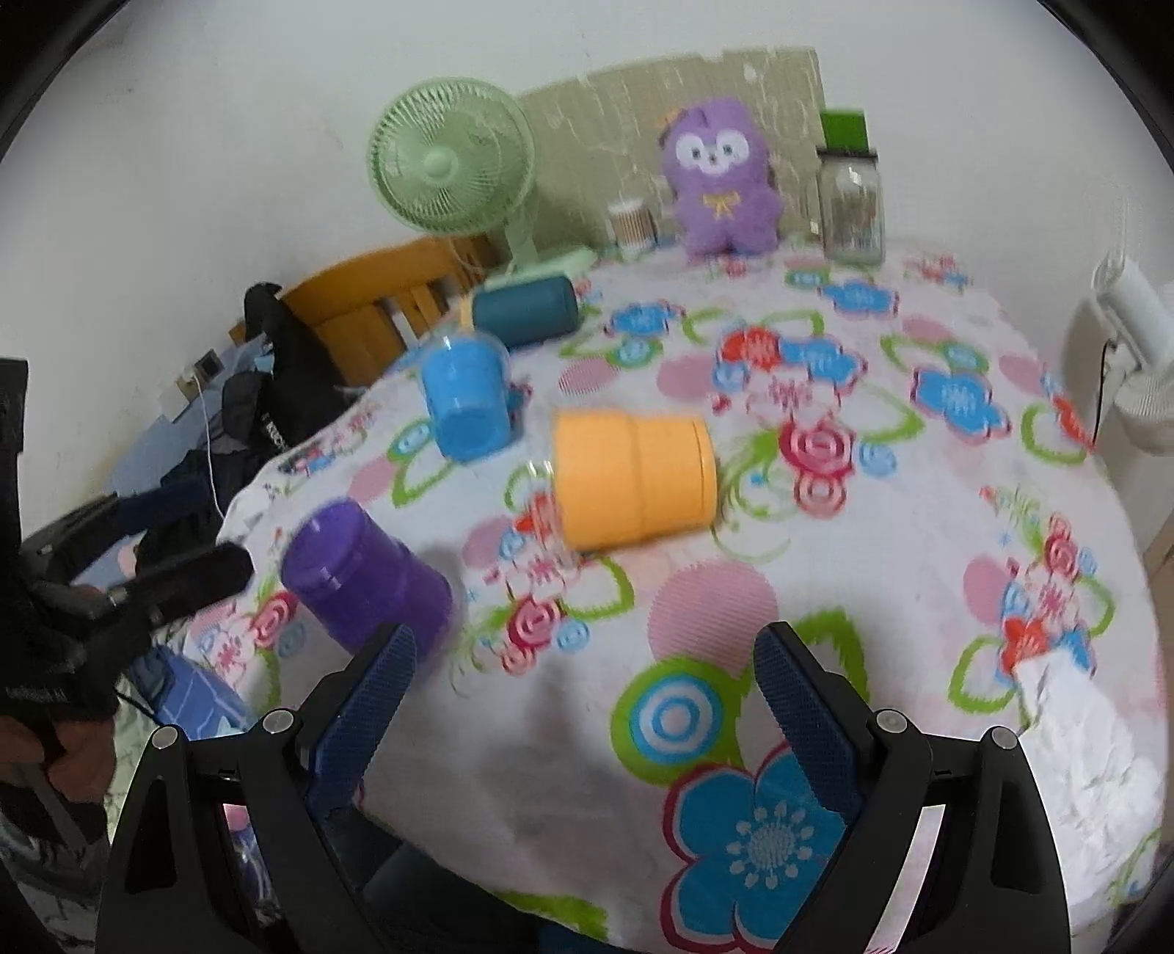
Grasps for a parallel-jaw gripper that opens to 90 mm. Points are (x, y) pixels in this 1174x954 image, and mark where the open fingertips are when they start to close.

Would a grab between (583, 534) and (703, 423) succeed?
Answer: No

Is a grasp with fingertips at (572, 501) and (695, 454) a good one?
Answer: No

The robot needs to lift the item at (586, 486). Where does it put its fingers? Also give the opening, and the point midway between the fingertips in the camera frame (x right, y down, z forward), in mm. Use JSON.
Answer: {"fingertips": [[546, 521], [715, 437]], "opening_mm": 90, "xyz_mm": [24, -11, 206]}

